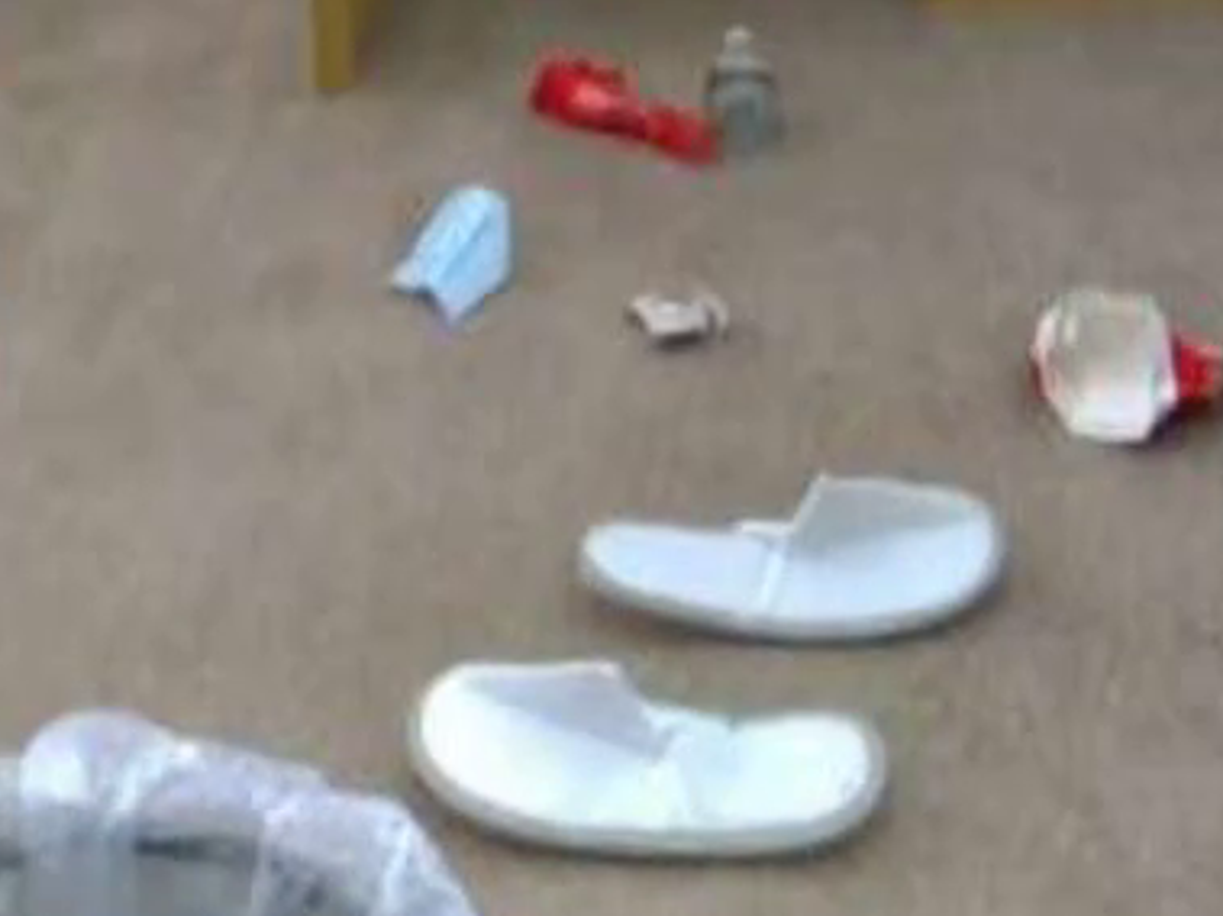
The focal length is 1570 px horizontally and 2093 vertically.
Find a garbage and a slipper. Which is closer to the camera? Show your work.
Garbage: at (1114, 372), depth ≈ 107.0 cm
Slipper: at (563, 759), depth ≈ 85.8 cm
Depths: 85.8 < 107.0
Closer to the camera: slipper
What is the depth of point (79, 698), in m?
0.97
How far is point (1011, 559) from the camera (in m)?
0.99
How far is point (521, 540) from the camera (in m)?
1.05
